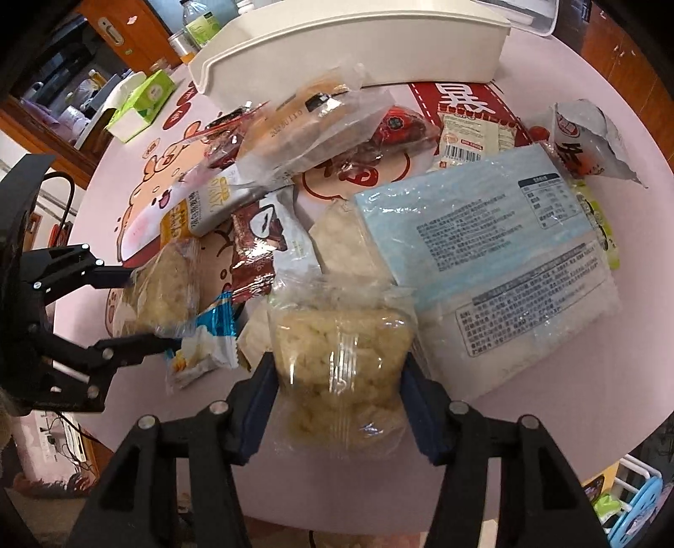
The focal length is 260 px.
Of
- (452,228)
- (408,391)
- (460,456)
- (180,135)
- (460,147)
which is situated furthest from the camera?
(180,135)

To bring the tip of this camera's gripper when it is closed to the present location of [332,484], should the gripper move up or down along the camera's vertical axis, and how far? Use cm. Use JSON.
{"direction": "down", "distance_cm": 8.2}

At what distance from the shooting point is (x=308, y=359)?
103mm

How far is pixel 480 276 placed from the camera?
0.110 metres

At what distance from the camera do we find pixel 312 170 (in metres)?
0.180

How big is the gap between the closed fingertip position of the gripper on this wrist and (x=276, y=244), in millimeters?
74

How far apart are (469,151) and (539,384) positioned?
0.525 feet

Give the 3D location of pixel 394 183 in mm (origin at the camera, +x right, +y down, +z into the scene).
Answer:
(32, -61, 134)

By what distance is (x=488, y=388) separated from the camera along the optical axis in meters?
0.105

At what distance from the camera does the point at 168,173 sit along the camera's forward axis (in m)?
0.229

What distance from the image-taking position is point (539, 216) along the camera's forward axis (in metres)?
0.103

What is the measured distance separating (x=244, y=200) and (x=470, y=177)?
0.477 feet

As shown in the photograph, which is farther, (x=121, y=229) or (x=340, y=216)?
(x=121, y=229)

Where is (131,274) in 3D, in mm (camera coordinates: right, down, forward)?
(-162, -12, 155)

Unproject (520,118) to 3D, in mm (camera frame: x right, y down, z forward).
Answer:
(175, -164, 157)

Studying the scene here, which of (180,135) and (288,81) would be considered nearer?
(288,81)

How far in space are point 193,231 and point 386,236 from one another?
139 mm

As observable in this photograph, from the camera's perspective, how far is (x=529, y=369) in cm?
11.7

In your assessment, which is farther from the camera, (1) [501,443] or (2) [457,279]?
(2) [457,279]

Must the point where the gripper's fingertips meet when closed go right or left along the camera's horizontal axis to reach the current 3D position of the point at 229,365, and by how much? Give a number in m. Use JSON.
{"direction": "left", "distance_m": 0.064}

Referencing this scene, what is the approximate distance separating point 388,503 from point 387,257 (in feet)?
0.486

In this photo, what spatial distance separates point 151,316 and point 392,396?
0.487 feet

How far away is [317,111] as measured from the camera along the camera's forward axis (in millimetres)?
110

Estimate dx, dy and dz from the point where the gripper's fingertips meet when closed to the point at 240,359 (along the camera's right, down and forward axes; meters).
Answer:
(-0.059, 0.005, 0.013)

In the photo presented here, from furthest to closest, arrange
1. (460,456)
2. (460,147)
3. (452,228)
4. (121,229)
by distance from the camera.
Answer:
(121,229)
(460,147)
(452,228)
(460,456)

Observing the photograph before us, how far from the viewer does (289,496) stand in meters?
0.127

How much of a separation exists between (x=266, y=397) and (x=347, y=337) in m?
0.041
